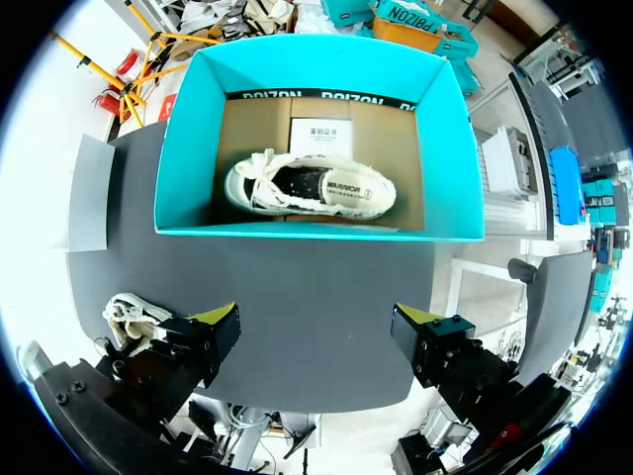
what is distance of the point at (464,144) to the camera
21.7 cm.
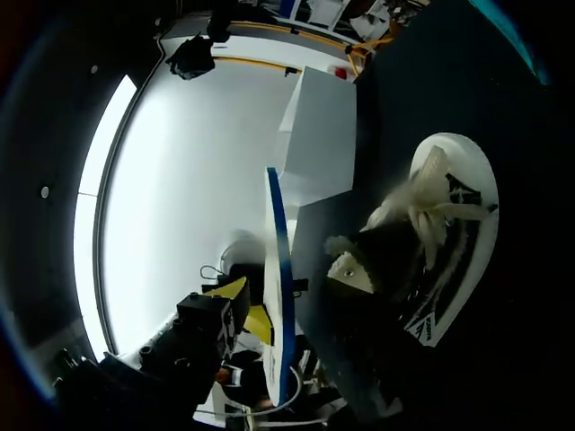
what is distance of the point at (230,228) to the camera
151.8 cm.
